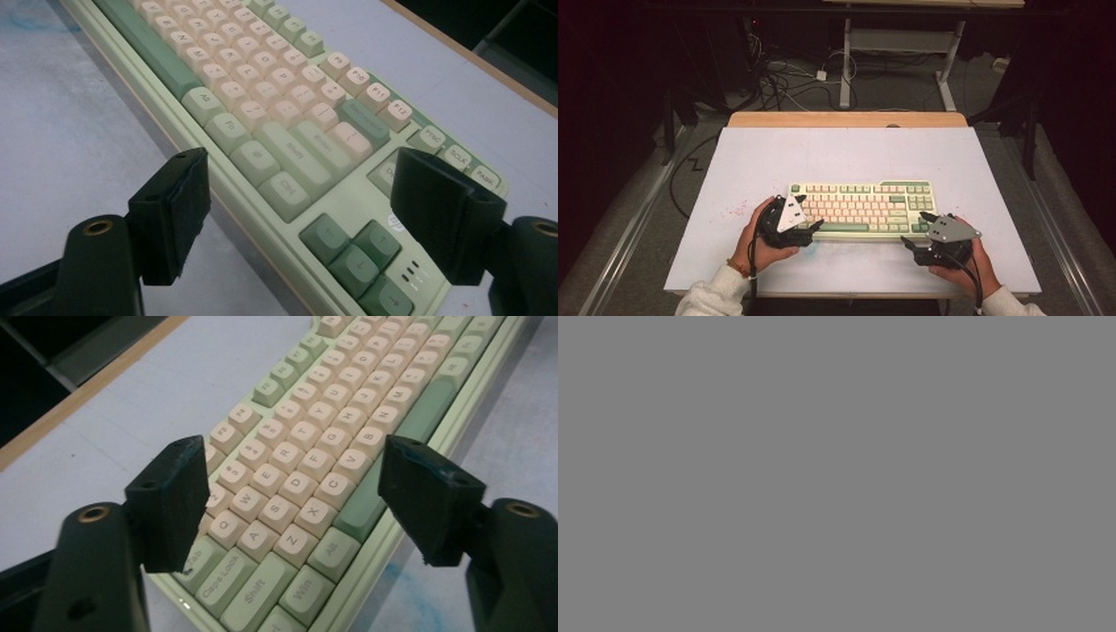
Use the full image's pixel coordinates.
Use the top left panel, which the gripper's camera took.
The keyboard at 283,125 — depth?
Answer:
168 millimetres
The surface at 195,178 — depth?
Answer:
86 millimetres
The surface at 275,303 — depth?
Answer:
135 millimetres
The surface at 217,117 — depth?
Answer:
156 millimetres
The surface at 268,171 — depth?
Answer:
145 millimetres
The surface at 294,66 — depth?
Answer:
197 millimetres
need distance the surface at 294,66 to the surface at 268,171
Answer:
88 millimetres
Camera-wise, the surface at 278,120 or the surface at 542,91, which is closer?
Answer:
the surface at 278,120
